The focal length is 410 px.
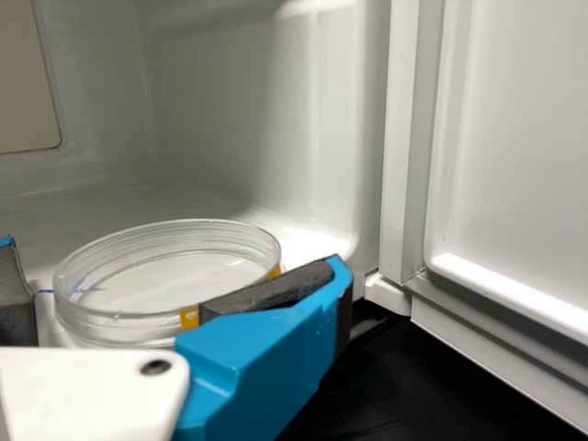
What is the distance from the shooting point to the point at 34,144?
0.34m

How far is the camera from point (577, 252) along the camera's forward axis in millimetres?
139

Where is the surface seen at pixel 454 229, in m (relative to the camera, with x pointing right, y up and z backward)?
(0.071, -0.005, -0.181)

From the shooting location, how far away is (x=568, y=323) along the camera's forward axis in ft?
0.45

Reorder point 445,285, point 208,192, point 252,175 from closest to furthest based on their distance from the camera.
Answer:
point 445,285 < point 252,175 < point 208,192

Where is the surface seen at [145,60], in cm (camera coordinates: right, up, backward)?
(-12.9, 14.0, -37.1)

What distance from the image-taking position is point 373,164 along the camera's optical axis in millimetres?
208

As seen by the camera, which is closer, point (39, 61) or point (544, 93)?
point (544, 93)

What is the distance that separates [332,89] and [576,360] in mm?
152

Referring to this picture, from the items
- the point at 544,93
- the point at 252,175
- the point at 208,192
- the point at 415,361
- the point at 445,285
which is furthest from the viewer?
the point at 208,192

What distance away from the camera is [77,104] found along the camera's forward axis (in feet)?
1.15

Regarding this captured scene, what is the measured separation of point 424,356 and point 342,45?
0.18m

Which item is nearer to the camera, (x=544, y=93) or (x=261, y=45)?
(x=544, y=93)

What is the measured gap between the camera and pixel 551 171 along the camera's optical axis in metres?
0.14

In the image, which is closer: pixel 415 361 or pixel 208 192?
pixel 415 361

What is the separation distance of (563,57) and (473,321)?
0.11 meters

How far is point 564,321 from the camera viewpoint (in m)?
0.14

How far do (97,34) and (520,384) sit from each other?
380 millimetres

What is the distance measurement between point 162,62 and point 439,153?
26.8 centimetres

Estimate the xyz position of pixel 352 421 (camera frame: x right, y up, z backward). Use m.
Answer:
(0.030, -0.101, -0.205)

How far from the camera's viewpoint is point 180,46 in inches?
12.68

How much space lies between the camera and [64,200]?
33.6 cm

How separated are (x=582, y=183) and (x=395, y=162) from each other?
8.1 centimetres
